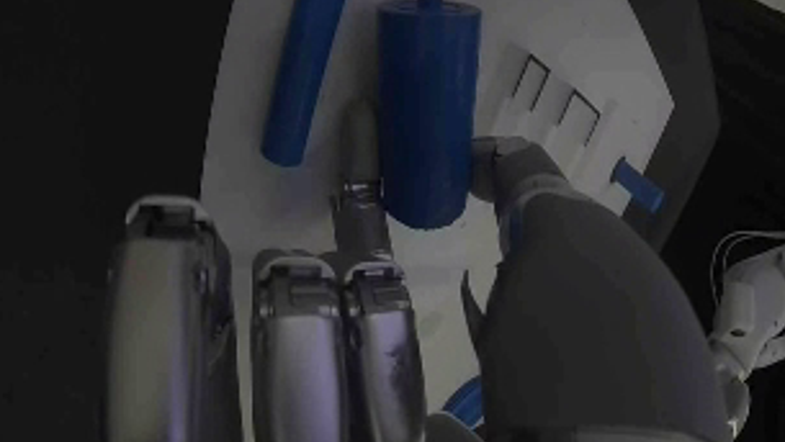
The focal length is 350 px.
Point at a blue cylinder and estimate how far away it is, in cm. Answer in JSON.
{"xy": [428, 50], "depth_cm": 9.8}
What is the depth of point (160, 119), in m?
0.089
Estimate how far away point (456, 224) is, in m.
0.192
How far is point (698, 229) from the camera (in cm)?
108.9
